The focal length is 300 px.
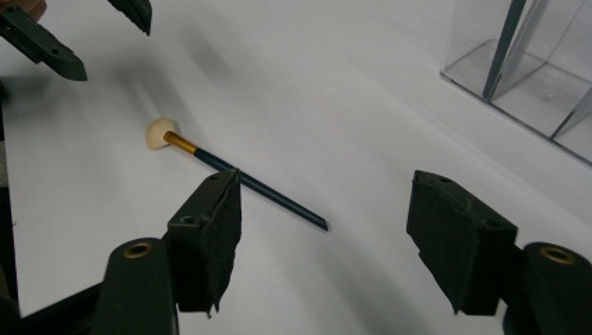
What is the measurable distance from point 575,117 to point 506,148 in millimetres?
33

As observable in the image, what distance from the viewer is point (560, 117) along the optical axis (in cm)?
16.2

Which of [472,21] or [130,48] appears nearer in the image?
[472,21]

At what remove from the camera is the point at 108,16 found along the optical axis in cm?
38.5

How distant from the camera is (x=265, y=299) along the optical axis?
15.7cm

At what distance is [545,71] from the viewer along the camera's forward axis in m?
0.16

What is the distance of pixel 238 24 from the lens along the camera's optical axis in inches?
12.23

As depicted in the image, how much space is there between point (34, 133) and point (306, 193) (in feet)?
0.87

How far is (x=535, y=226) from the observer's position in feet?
0.49

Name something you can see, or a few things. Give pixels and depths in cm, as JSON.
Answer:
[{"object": "brush", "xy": [270, 193], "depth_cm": 18.5}]

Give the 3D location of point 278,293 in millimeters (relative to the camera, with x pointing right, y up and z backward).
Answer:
(-9, -65, -157)

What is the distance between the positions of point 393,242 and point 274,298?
68mm

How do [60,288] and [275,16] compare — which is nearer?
[60,288]

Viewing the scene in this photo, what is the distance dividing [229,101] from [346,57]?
102 mm

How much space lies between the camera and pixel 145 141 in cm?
24.1

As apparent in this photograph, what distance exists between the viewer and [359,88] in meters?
0.23

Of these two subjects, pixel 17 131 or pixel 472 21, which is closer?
pixel 472 21

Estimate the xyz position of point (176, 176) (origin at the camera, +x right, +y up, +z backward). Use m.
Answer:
(-0.084, -0.006, -0.215)
